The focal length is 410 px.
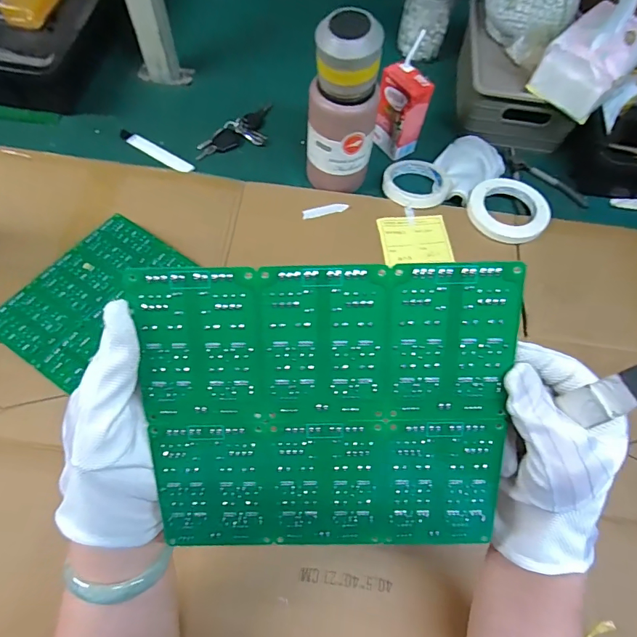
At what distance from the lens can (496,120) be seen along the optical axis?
65.2 cm

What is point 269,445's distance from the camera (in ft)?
0.78

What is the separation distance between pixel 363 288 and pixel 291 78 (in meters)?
0.67

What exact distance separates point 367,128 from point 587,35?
11.56 inches

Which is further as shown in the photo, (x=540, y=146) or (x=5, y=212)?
(x=540, y=146)

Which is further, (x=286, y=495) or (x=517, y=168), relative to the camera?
(x=517, y=168)

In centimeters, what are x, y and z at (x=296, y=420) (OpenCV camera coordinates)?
(-1.3, 6.1, 23.4)

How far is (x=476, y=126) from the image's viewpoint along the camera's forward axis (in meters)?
0.66

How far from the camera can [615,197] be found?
2.128 feet

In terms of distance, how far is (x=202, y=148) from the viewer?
660 millimetres

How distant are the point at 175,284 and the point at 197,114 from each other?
578mm

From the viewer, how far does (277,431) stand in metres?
0.23

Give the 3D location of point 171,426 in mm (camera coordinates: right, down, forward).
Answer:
(-87, 65, 235)

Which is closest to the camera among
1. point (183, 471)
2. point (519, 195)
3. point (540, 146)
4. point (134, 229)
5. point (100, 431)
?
point (100, 431)

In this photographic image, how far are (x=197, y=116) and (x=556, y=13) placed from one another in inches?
20.99

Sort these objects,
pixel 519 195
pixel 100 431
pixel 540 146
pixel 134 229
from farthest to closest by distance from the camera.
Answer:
pixel 540 146 > pixel 519 195 > pixel 134 229 > pixel 100 431

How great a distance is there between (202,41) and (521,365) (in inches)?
32.22

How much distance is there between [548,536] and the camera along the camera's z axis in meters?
0.23

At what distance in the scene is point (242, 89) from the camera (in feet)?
2.42

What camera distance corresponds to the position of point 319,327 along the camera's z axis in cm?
22.5

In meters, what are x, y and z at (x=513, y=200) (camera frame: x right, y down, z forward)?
(0.290, -0.169, 0.631)

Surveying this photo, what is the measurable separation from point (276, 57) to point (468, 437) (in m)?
0.77

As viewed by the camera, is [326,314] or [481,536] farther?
[481,536]
